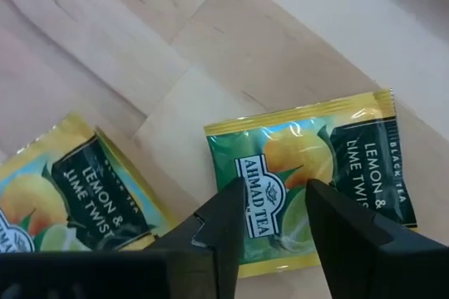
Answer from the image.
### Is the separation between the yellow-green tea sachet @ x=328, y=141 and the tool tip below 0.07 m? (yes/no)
Yes

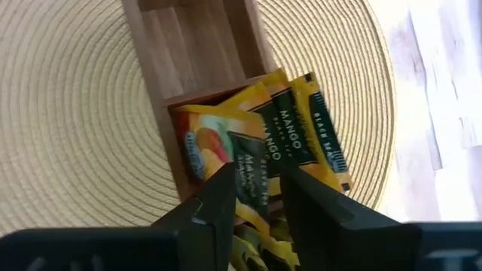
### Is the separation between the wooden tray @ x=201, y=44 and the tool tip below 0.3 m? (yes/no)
Yes

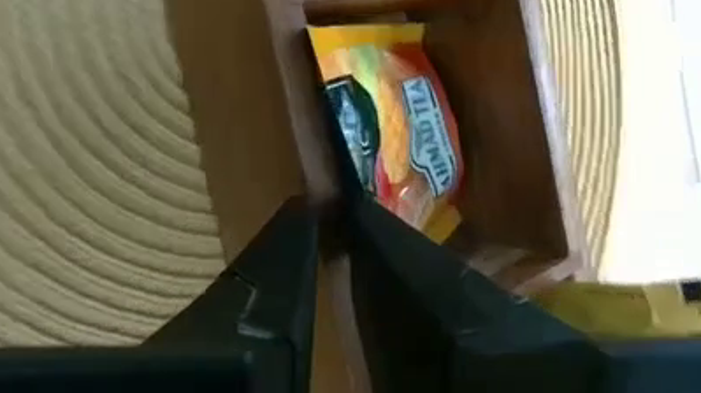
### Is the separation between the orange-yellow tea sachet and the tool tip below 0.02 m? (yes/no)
No

